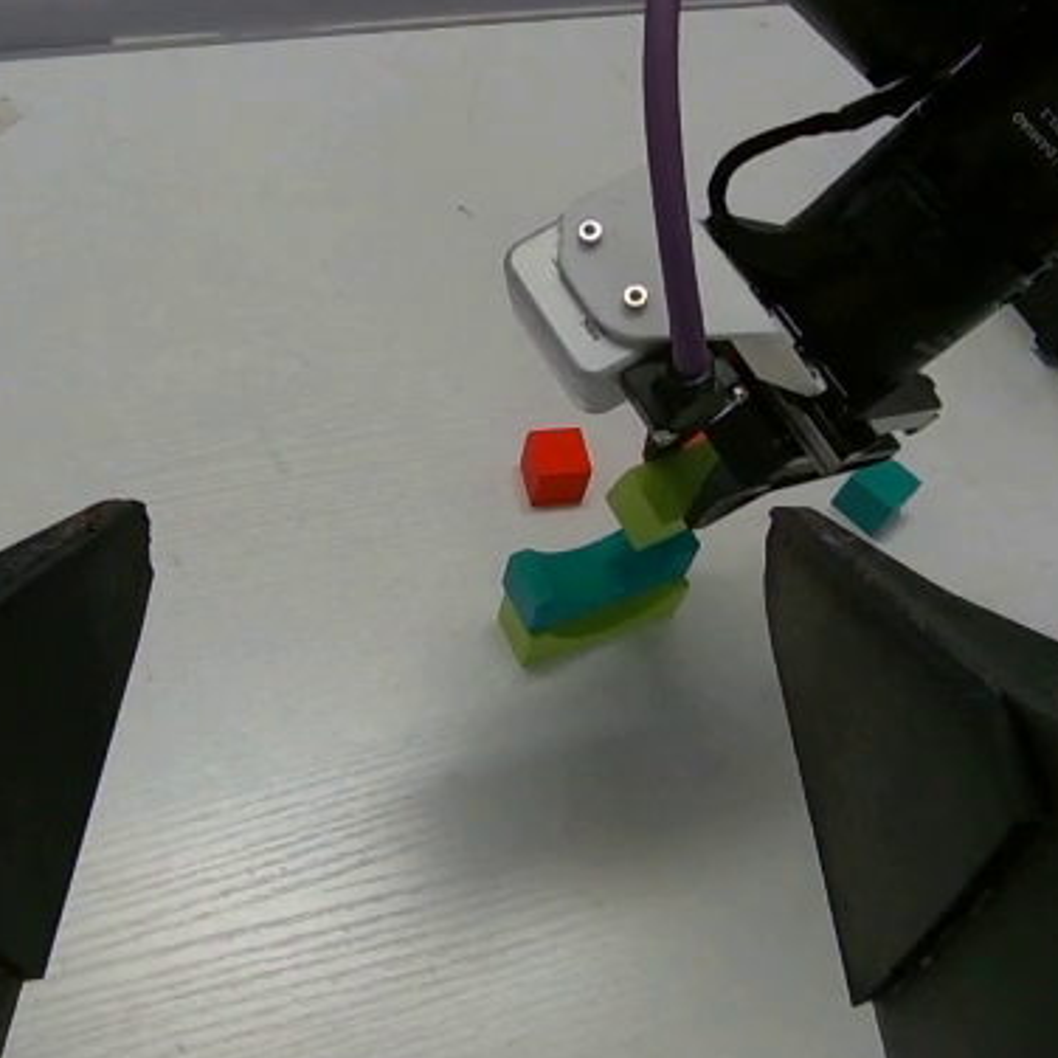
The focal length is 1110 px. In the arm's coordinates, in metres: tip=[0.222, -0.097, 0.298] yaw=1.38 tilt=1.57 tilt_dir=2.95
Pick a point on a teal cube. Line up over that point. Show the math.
Teal cube: at (884, 499)
Spot straight below the gripper: (336, 994)
Offset right in the picture ~ 0.229 m
Offset up in the picture ~ 0.206 m
Picture right, in the arm's axes = (cos(yaw), sin(yaw)) = (cos(1.38), sin(1.38)) = (0.190, 0.982)
Picture up, in the arm's axes = (-sin(yaw), cos(yaw)) = (-0.982, 0.190)
Move = offset right * picture right + offset up * picture up = 0.229 * (0.190, 0.982) + 0.206 * (-0.982, 0.190) = (-0.159, 0.264) m
New position = tip + move = (0.222, -0.097) + (-0.159, 0.264) = (0.063, 0.167) m
Distance to move = sqrt((-0.159)**2 + 0.264**2) = 0.308 m
Lined up to begin with (within 0.02 m)? 0.308 >= 0.02, so no
